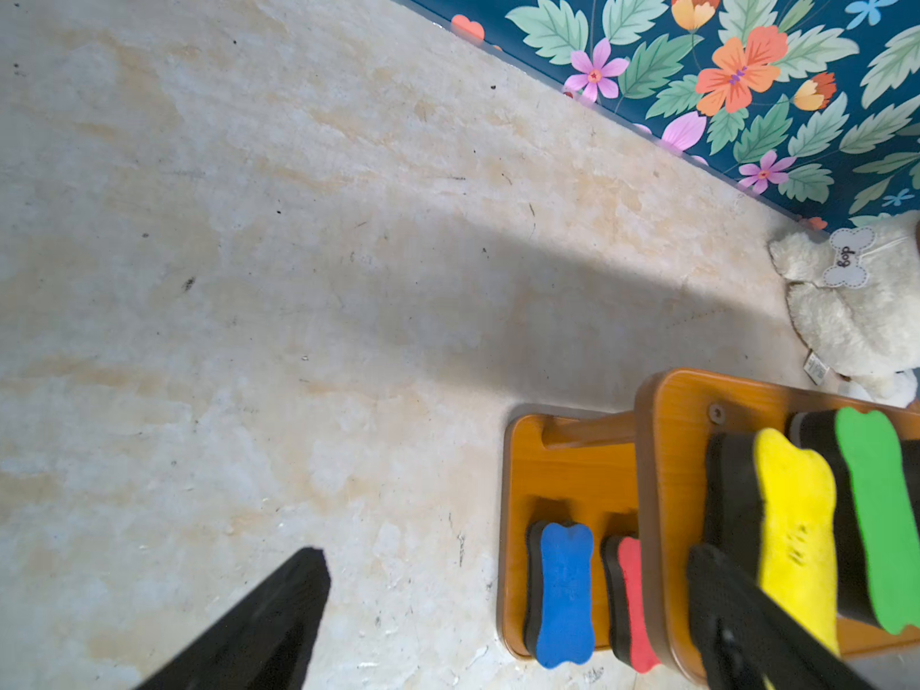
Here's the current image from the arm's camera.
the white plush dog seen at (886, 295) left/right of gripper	Right
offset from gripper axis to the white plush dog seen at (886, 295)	35.0cm to the right, 3.4cm down
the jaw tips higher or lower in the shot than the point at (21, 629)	Higher
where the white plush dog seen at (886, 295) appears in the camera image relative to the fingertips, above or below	Above
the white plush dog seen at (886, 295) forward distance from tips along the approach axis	27.9cm
